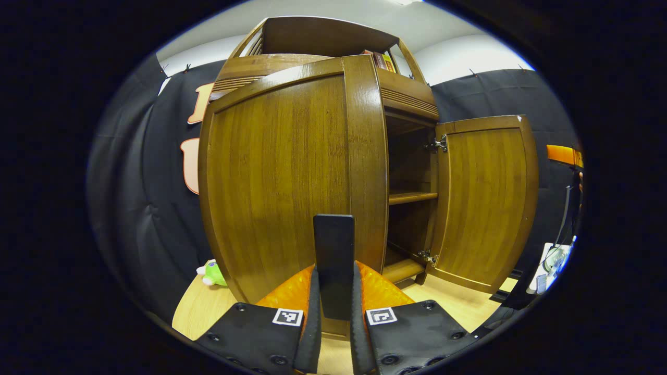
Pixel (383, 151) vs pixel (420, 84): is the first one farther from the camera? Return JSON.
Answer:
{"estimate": false}
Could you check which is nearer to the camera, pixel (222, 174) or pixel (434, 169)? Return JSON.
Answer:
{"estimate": "pixel (222, 174)"}
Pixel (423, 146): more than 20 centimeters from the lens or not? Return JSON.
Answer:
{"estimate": true}
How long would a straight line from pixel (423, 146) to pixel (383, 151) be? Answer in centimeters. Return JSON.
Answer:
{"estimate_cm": 34.9}
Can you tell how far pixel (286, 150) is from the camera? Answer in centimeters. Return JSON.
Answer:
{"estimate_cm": 17.7}
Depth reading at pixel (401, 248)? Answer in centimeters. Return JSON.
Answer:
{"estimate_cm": 57.7}
